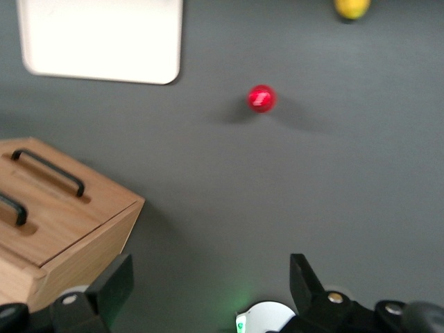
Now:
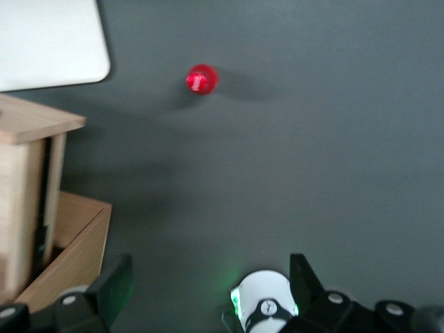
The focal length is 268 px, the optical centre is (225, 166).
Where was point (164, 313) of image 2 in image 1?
[165, 323]
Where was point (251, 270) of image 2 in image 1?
[262, 299]
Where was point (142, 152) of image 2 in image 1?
[186, 156]
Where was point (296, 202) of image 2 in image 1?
[323, 237]
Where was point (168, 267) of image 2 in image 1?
[182, 275]
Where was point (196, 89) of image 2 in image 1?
[258, 104]
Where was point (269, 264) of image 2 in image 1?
[281, 296]
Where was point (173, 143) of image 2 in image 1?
[216, 154]
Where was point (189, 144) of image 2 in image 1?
[231, 158]
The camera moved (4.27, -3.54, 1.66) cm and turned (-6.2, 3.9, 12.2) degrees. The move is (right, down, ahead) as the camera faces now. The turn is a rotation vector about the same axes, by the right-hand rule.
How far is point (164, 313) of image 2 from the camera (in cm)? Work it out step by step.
Match in image 1: (165, 323)
Lens distortion: small
Without the rotation = (165, 323) rotated by (6.2, -3.9, -12.2) degrees = (180, 299)
Shift in x = 180 − 164 = 16 px
Pixels from centre = 180 − 225 = -45 px
Depth = (focal length × move right − pixels from centre × move ahead) / shift = (268 × 4.27 − (-45) × 1.66) / 16 = (1144.36 − (-74.7)) / 16 = 1219.06 / 16 = 76.2 cm
